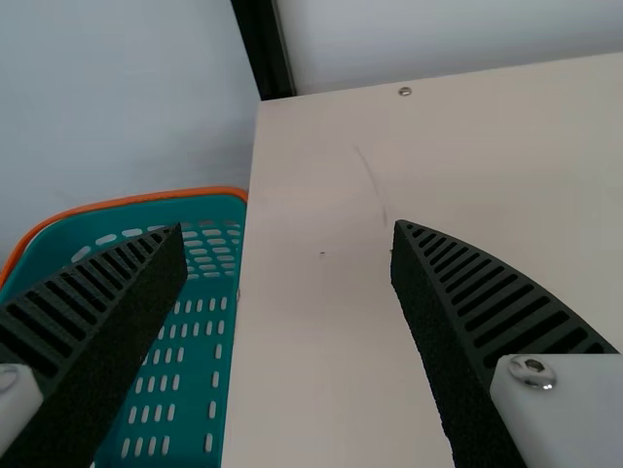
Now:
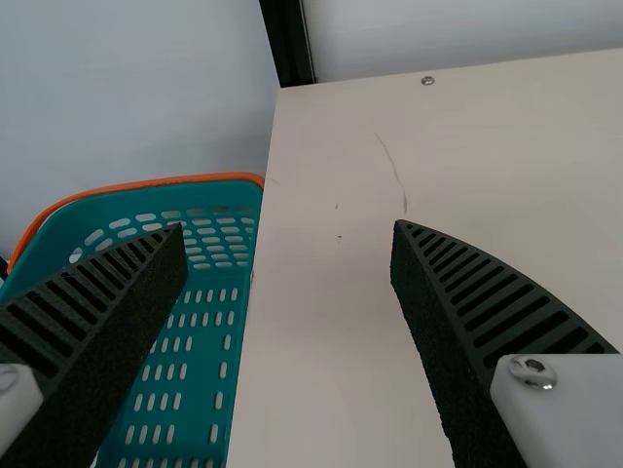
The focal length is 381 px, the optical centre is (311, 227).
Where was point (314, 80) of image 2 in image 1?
[294, 92]
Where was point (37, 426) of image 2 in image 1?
on the gripper
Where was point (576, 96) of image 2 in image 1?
[546, 104]
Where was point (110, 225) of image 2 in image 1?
[97, 242]
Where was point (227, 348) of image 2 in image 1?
[218, 357]
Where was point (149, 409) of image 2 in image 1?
[143, 421]
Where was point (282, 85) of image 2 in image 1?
[263, 98]
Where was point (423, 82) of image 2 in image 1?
[400, 93]
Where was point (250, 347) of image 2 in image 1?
[238, 364]
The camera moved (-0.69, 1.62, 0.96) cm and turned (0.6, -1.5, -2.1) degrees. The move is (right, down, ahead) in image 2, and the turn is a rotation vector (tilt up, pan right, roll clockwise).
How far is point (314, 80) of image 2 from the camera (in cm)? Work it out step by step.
Same point in image 1: (294, 92)
Lens distortion: small
With the camera's turn undone = (294, 92) rotated by (-0.6, 1.5, 2.1) degrees = (309, 96)
Shift in y = 96 − 80 = 16 px
Pixels from centre = 96 − 227 = -131 px
Depth = (focal length × move down − pixels from centre × move ahead) ÷ shift = (381 × 1.62 − (-131) × 0.96) ÷ 16 = (617.22 − (-125.76)) ÷ 16 = 742.98 ÷ 16 = 46.4 cm
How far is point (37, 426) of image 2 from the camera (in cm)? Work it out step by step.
Same point in image 1: it moves with the camera, so can't triangulate
Depth by eye ≈ 6.5 cm
